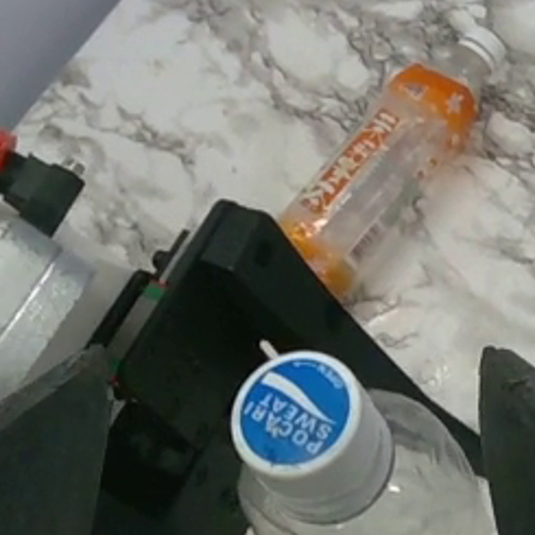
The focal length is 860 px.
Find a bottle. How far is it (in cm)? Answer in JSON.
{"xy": [357, 488], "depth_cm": 18.6}
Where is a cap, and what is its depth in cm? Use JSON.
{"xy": [308, 429], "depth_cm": 17.8}
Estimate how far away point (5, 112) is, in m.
0.783
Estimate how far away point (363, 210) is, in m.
0.547
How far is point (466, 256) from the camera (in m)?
0.569
